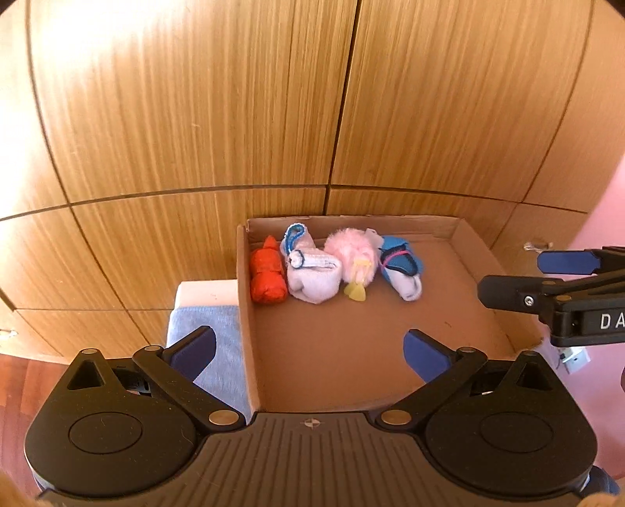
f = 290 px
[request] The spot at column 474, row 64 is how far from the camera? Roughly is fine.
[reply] 22 cm.
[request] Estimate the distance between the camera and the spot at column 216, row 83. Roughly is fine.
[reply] 26 cm.
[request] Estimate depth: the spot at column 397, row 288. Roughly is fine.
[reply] 32 cm.
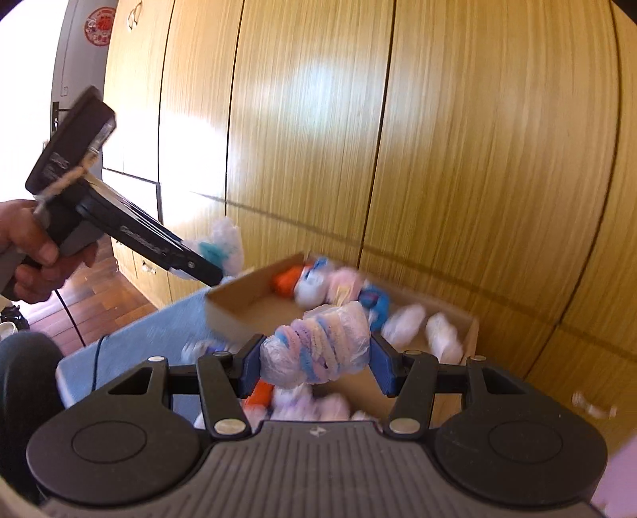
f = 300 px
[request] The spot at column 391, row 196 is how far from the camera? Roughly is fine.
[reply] 41 cm.
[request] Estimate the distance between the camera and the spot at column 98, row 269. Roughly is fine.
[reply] 137 cm.
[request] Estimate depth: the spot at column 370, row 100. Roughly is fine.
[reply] 37 cm.
